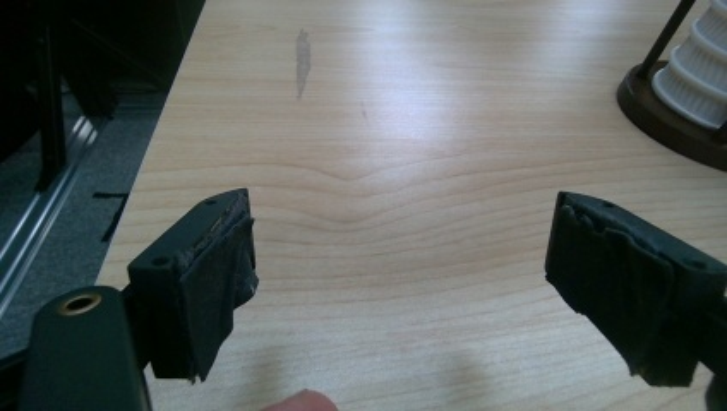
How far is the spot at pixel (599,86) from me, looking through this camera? 24.5 cm
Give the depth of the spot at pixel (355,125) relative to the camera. 19.5 cm
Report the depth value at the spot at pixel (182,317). 6.6 cm
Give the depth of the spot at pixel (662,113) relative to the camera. 20.6 cm
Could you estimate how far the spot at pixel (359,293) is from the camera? 12.9 cm
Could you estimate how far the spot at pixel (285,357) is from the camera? 11.3 cm
